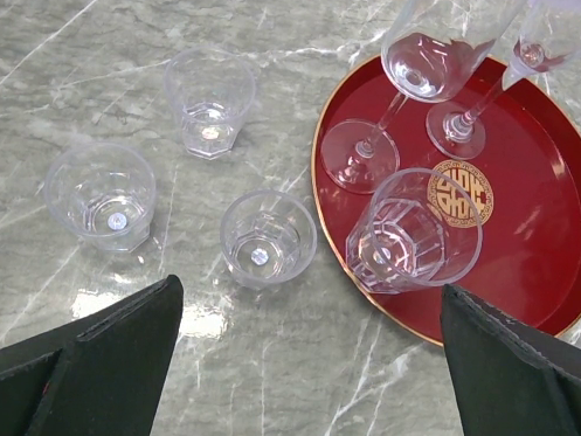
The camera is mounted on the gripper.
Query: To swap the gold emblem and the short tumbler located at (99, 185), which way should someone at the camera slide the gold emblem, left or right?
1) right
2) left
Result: 2) left
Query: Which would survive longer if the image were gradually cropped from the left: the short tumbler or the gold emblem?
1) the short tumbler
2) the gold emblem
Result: 2) the gold emblem
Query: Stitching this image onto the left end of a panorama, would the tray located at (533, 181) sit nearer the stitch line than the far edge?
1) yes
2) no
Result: 1) yes
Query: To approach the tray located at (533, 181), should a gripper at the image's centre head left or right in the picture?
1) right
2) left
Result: 1) right
